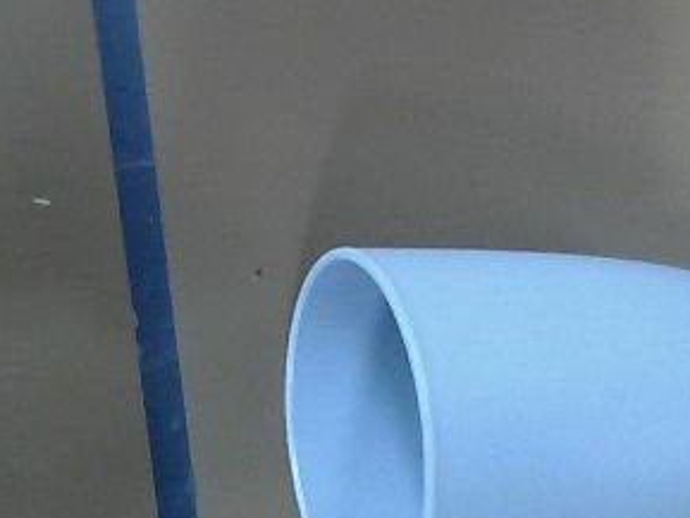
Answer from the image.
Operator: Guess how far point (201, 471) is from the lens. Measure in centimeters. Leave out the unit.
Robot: 26.6
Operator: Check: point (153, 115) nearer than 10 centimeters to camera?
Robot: No
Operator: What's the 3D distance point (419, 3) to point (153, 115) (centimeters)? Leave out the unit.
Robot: 6.9
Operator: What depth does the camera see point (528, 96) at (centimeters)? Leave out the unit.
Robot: 28.4
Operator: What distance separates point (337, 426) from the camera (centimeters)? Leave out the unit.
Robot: 25.4
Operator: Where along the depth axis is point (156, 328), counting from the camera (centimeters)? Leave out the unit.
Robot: 25.8
